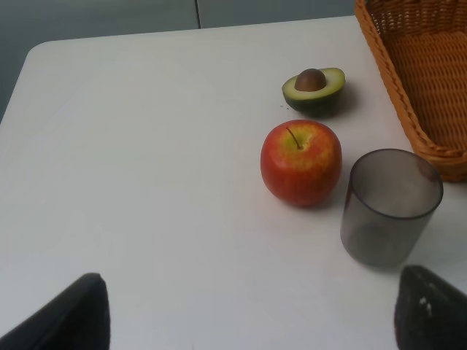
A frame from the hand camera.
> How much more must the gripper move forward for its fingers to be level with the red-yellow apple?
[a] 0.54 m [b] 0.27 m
b
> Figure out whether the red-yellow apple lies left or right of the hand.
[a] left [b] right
b
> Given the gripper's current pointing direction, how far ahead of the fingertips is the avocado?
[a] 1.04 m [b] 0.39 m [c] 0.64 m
b
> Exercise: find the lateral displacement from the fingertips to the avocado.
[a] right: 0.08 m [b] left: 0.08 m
a
